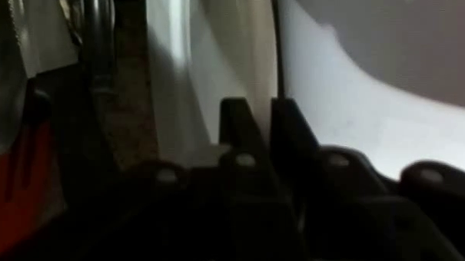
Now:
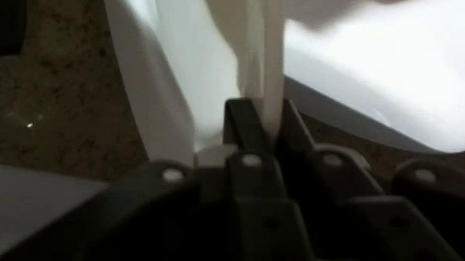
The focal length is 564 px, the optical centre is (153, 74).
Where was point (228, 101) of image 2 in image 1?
moved
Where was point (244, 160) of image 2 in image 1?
on the gripper
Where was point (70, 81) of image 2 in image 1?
hidden
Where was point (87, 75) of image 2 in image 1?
hidden
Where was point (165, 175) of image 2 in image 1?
on the gripper
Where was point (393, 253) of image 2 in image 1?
on the gripper
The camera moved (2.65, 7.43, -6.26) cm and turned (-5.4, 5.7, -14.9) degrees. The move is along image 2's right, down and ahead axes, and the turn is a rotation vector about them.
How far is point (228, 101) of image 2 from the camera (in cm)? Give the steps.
Match in image 1: it moved, so can't triangulate
Depth ~ 16.3 cm
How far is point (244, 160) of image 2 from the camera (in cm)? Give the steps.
Match in image 1: it moves with the camera, so can't triangulate
Depth ~ 12.8 cm
